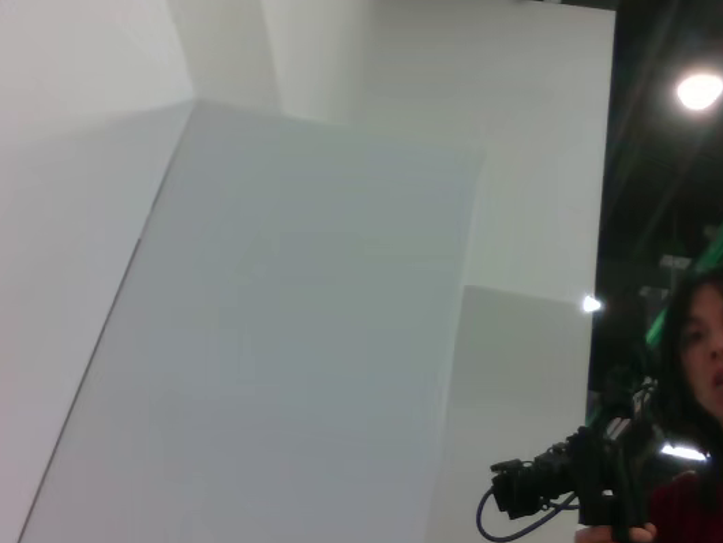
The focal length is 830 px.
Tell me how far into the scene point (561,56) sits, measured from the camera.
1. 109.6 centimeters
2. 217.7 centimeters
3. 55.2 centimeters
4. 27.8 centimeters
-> 2. 217.7 centimeters
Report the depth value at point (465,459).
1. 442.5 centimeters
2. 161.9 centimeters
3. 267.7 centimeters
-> 2. 161.9 centimeters
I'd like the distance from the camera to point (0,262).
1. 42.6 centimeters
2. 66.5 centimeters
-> 2. 66.5 centimeters
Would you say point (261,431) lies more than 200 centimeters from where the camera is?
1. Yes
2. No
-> 2. No
